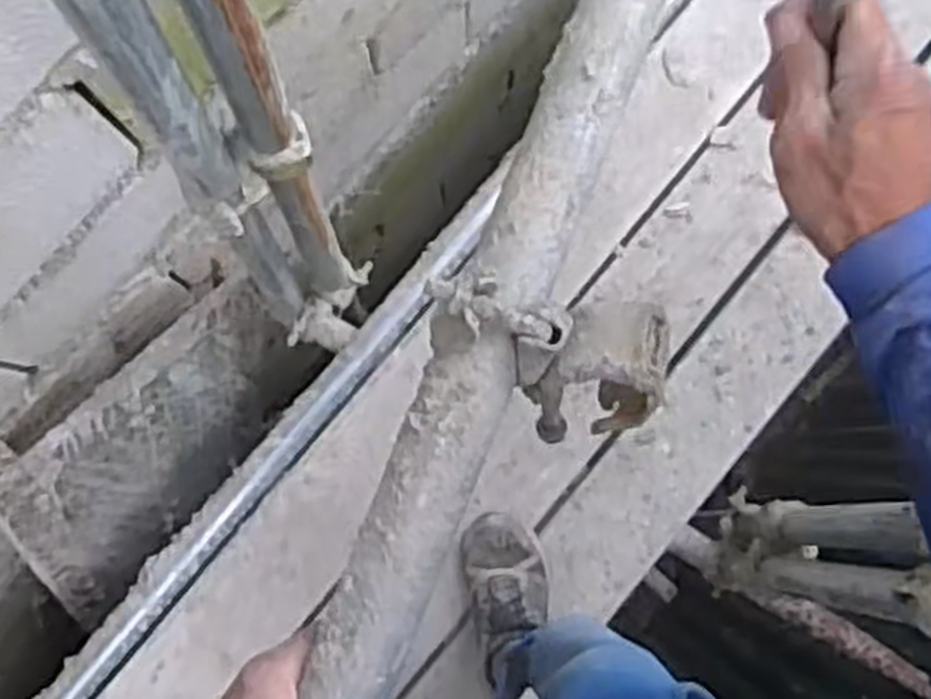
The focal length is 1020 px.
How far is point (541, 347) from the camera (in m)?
0.51
